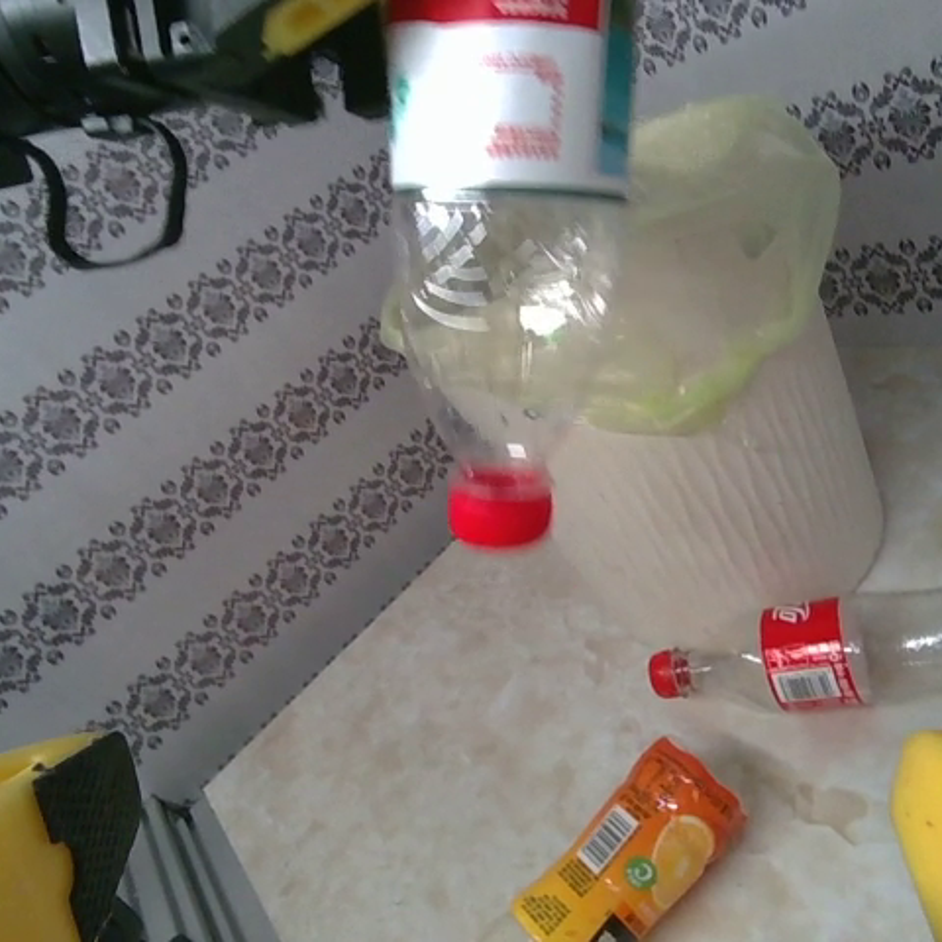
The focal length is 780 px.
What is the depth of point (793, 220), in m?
0.383
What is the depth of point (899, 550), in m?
0.524
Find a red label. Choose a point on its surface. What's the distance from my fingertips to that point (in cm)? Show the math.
Where the fingertips would meet: at (515, 770), depth ≈ 9.3 cm
Red label: at (799, 636), depth ≈ 43.5 cm
Forward = object depth − fingertip depth = 43.5 − 9.3 = 34.2 cm
Right of the fingertips ≈ 16.3 cm
Down from the fingertips ≈ 5.4 cm
Total distance = √(forward² + right² + down²) = √(34.2² + 16.3² + 5.4²) = 38.3 cm
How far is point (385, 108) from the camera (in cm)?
24.5
